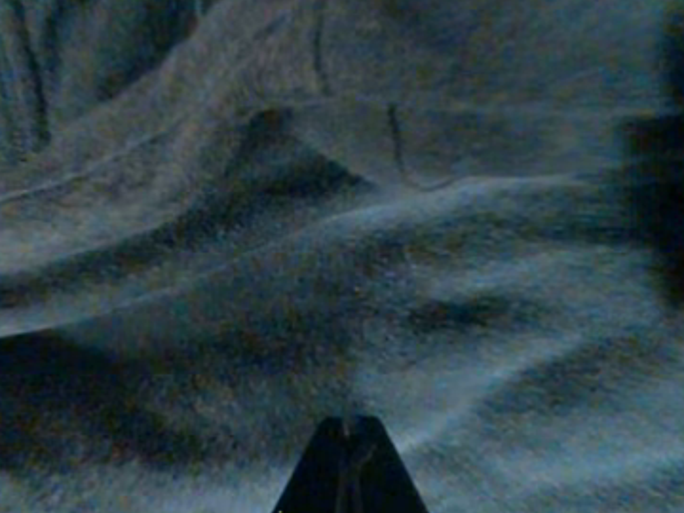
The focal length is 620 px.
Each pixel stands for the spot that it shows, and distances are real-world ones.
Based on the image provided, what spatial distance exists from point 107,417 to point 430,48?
0.302ft

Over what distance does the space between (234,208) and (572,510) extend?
3.54 inches

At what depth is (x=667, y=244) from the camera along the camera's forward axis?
0.116 meters

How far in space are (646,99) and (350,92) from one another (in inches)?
2.20

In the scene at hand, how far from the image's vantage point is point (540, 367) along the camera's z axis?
0.117 m

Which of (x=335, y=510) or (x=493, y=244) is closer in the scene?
(x=335, y=510)

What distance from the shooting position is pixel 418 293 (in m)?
0.115

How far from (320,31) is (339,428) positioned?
6.8cm

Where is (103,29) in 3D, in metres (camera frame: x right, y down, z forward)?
(-0.045, -0.043, 0.116)

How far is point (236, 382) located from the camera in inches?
4.65

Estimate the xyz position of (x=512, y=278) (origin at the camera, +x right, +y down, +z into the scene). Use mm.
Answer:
(32, 4, 115)

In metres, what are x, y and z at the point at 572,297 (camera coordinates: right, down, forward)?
(0.043, 0.008, 0.115)

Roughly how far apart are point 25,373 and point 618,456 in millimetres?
118

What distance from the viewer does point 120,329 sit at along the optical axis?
0.406ft

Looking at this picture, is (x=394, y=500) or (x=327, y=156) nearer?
(x=394, y=500)

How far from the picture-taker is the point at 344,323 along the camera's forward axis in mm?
116

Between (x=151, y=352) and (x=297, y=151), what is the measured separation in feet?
0.159

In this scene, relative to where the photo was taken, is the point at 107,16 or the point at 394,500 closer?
the point at 394,500

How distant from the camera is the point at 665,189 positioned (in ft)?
0.383

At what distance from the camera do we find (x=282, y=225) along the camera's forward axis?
118 mm

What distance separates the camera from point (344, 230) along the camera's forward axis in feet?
0.386
